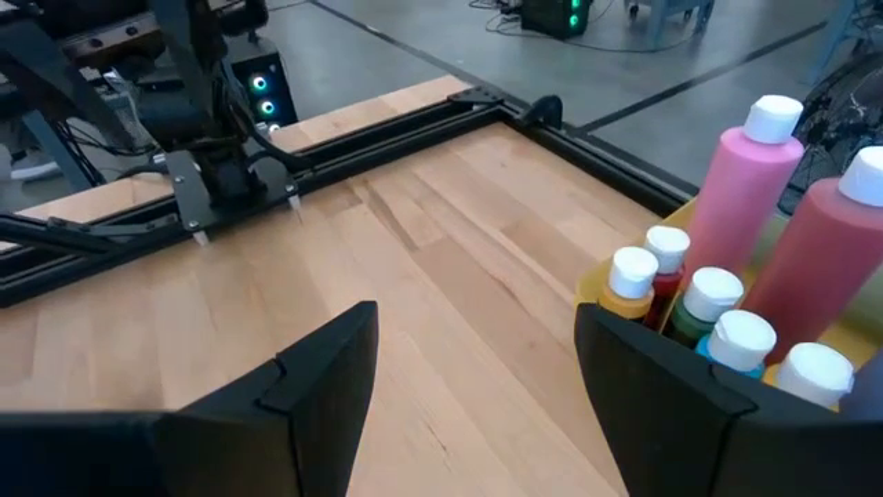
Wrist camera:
need to line up on the white cap at column 814, row 378, how much each way
Roughly is fine. Shift 172 millimetres to the right and 81 millimetres down.
How far ahead of the fingertips is the white cap at column 814, row 378, measured along the gripper's pointing direction? Roughly is fine. 85 millimetres along the approach axis.
